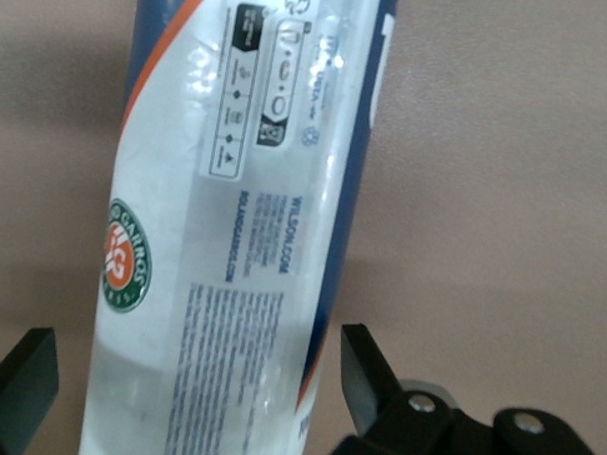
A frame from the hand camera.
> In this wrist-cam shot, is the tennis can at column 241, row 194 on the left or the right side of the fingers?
Right.
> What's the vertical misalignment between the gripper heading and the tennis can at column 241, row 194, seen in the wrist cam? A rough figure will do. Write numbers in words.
Up: two inches.
